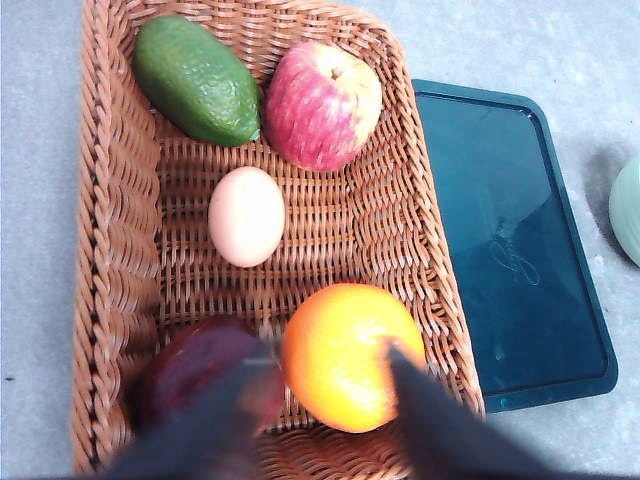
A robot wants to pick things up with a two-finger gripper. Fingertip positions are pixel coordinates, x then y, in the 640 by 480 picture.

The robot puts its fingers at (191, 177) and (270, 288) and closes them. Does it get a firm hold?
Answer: Yes

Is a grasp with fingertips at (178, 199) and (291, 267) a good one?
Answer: Yes

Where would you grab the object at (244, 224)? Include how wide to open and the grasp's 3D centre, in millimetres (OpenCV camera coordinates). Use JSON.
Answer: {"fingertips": [[187, 219], [290, 233]], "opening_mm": 63, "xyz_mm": [-56, -8, 277]}

